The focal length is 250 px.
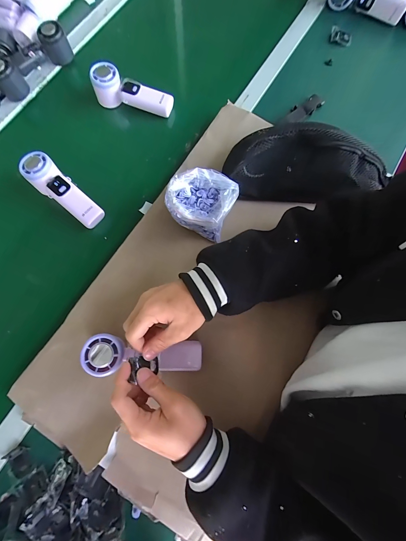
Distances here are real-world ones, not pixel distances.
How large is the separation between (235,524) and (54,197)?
520 mm

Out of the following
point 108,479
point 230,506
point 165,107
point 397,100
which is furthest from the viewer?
point 397,100

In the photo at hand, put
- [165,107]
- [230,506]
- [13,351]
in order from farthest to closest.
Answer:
[13,351] → [165,107] → [230,506]

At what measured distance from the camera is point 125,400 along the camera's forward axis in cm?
25.9

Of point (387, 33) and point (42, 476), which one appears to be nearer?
point (42, 476)

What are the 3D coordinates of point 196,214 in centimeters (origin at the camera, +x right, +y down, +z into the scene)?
(-1.4, -8.4, 38.1)

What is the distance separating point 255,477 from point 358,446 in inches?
4.21

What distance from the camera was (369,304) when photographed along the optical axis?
25.2cm

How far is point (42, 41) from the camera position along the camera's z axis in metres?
0.52

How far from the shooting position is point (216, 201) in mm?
413

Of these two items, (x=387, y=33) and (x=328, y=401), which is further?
(x=387, y=33)

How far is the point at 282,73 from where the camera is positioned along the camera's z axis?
576 mm

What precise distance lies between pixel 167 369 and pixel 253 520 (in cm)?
18.2

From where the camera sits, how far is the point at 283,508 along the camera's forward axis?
10.40 inches

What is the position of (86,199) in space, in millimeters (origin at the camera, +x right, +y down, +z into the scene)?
(-212, -125, 432)

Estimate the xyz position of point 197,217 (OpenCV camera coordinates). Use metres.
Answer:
(-0.012, -0.079, 0.379)

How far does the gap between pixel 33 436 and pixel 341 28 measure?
3.296 ft

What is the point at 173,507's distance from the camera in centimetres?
31.7

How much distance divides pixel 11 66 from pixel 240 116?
472 millimetres

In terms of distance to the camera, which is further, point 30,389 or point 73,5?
point 73,5

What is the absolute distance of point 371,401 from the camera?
0.735 ft

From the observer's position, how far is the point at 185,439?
0.834 ft

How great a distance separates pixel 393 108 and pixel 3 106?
1051 millimetres
